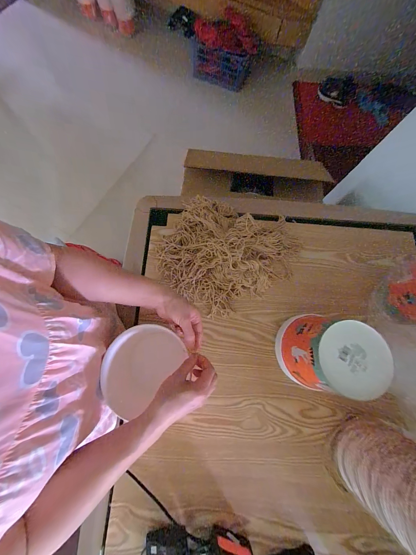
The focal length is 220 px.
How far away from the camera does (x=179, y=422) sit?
51.2 cm

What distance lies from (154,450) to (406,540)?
0.440 m

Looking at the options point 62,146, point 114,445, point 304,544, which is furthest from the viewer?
point 304,544

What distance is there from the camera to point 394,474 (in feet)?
1.267

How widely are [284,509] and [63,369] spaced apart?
0.543 metres

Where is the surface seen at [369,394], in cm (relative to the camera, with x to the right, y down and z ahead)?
(27.2, 19.5, 39.2)

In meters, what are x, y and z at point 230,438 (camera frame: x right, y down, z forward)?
(0.048, 0.356, 0.510)

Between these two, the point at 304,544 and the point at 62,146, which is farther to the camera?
the point at 304,544

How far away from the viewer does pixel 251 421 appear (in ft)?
1.704

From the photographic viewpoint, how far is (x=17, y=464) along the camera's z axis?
0.715 ft

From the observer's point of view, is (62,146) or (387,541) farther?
(387,541)

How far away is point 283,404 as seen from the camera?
20.95 inches

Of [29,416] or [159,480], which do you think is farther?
[159,480]

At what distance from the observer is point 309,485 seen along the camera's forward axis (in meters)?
0.504

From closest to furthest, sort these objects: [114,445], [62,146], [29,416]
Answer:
[29,416], [114,445], [62,146]

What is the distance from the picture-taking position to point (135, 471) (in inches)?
18.89

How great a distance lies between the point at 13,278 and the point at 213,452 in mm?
519

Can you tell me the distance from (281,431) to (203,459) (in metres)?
0.183

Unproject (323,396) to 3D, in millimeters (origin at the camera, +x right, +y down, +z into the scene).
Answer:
(269, 276, 541)

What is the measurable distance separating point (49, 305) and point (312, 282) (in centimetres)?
58.6

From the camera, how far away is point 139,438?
0.314m

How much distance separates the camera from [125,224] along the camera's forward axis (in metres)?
0.592

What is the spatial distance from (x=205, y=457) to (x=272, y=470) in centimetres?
14.6
